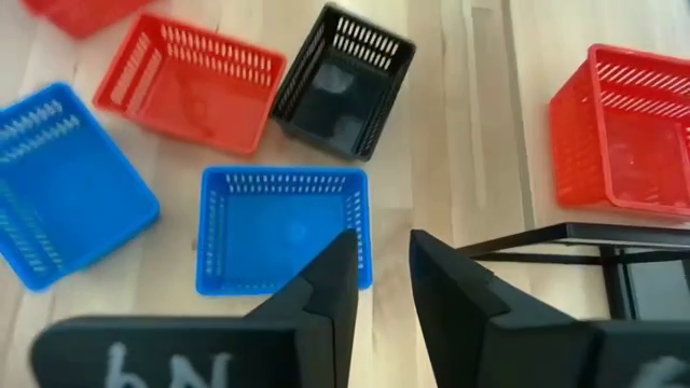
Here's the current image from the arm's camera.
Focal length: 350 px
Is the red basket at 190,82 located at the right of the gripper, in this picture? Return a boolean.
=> false
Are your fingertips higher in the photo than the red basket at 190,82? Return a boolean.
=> false
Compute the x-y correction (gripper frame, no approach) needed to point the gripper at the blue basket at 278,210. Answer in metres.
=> 0.082 metres left; 0.093 metres down
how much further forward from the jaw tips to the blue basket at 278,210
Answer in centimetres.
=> about 25.2 centimetres
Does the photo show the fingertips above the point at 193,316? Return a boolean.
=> true
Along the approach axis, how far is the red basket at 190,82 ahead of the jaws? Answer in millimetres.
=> about 323 millimetres
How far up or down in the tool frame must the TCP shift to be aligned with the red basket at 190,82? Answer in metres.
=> 0.036 metres up
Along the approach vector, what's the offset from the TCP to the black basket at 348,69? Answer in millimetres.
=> about 373 millimetres
